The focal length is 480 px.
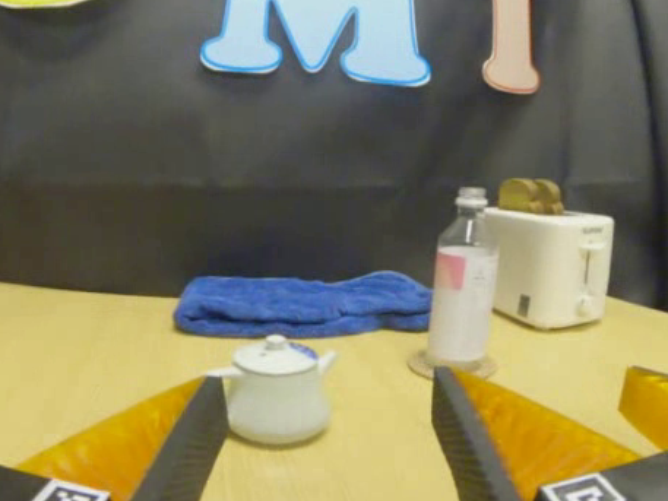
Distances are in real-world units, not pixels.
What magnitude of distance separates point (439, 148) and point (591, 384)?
1.674 feet

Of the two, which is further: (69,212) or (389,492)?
(69,212)

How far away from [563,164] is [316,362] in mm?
743

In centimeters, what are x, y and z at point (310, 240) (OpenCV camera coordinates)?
(-3.7, -1.8, 73.6)

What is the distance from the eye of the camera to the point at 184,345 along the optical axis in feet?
1.681

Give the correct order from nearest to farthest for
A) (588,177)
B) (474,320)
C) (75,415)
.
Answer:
(75,415) → (474,320) → (588,177)

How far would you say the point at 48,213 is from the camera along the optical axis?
2.035 ft

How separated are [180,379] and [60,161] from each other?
0.432 m

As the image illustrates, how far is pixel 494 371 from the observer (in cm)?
46.3

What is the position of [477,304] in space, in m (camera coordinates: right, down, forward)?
(0.139, 0.063, 0.441)

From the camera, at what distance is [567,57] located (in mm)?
815

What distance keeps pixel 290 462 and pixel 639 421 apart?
24.1 centimetres

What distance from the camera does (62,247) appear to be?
2.093ft

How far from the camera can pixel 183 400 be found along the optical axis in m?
0.130

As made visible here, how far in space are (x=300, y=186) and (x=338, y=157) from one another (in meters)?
0.080

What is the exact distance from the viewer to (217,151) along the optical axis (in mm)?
668

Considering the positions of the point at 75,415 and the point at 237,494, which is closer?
the point at 237,494

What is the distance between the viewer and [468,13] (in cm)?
73.8

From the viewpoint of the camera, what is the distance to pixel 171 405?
127 millimetres

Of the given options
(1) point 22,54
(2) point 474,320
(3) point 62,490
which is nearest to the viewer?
(3) point 62,490

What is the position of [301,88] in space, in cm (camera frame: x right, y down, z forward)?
(-5.0, -28.4, 68.3)

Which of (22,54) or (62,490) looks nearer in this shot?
(62,490)

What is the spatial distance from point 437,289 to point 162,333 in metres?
0.329
